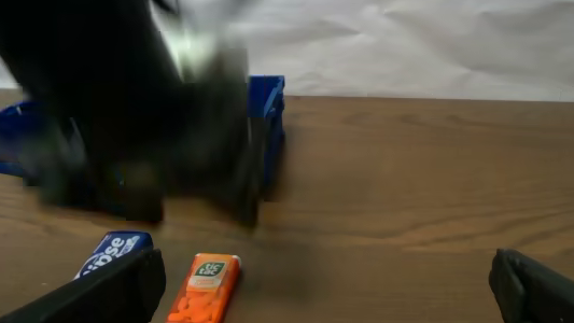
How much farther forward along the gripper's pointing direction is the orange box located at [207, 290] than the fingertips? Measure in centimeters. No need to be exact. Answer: 10
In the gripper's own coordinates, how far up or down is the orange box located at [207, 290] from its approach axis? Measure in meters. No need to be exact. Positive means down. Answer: 0.15
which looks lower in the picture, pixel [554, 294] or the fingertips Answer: pixel [554, 294]
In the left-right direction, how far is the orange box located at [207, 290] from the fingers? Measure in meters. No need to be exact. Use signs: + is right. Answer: -0.10
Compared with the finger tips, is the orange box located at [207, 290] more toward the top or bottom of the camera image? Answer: bottom
